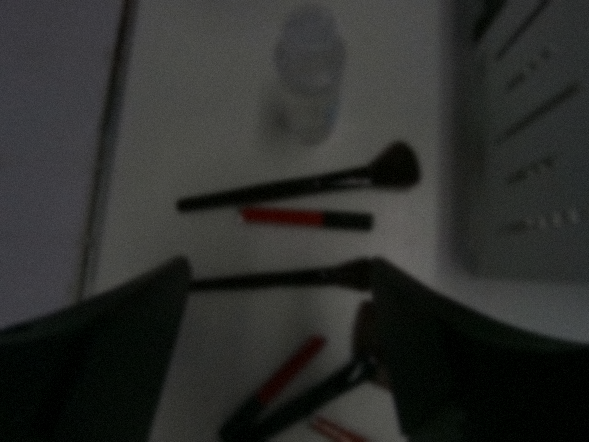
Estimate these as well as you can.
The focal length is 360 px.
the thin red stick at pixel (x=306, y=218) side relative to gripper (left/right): Right.
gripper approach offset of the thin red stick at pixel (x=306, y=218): 10 centimetres.
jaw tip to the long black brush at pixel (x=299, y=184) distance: 14 centimetres.
